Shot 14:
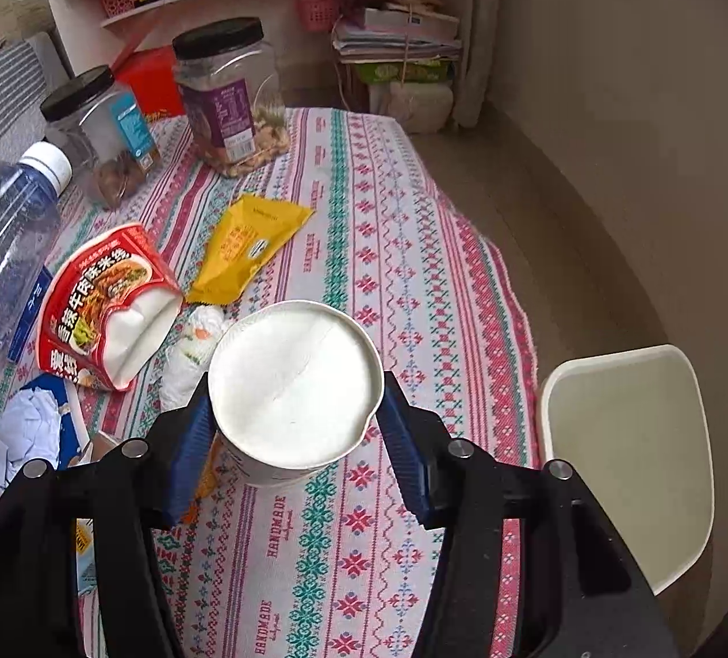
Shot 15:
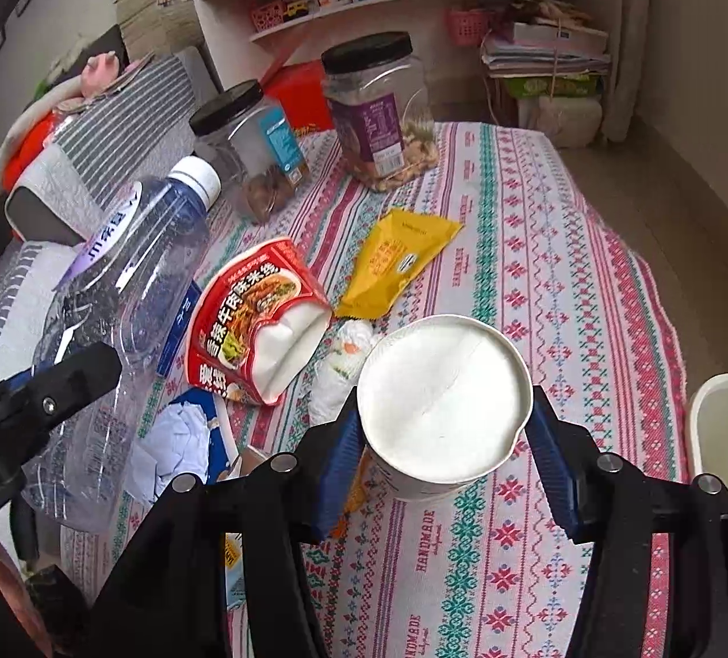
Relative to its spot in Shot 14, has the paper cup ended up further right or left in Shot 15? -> right
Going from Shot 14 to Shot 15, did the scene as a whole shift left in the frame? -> no
